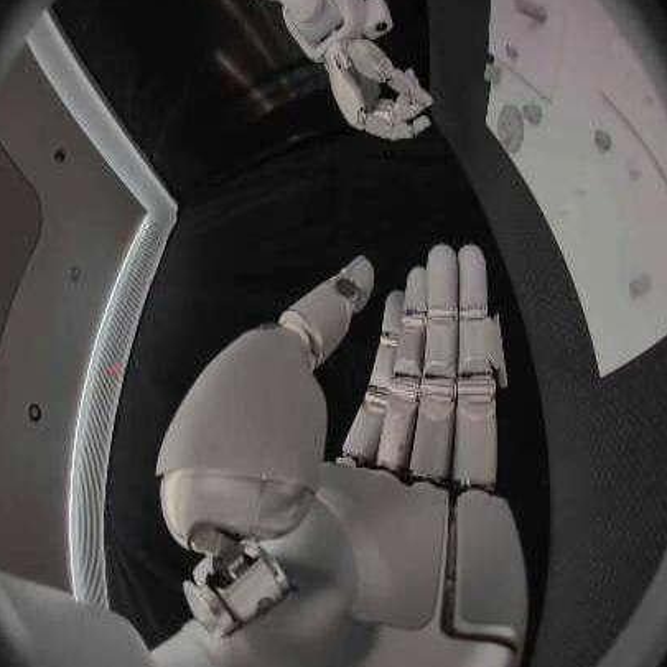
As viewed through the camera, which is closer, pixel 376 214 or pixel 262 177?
pixel 376 214

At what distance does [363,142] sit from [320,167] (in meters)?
0.264

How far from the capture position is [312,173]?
106.7cm

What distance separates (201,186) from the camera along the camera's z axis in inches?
51.38

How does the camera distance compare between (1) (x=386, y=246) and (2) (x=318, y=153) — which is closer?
(1) (x=386, y=246)

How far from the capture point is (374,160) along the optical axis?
957 mm

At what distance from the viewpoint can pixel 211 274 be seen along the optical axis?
1022mm

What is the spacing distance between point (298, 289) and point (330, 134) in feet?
2.978

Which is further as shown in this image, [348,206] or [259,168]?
[259,168]

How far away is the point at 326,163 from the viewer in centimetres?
106.2

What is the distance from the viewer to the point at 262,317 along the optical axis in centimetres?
81.3

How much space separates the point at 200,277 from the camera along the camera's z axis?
104.6 cm

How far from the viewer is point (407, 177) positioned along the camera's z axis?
2.802ft

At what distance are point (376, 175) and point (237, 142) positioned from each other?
895 mm

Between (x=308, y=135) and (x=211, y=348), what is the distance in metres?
1.113

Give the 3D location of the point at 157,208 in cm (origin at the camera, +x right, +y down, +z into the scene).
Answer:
(-120.7, -69.0, 115.5)

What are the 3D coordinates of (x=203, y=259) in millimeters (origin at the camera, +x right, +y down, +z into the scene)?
(-725, -333, 1097)

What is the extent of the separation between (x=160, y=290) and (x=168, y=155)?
0.714 m

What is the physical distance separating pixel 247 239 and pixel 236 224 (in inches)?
7.00

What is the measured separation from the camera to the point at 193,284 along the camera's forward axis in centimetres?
104.4

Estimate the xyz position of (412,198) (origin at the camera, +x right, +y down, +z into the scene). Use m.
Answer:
(0.317, -0.435, 0.804)
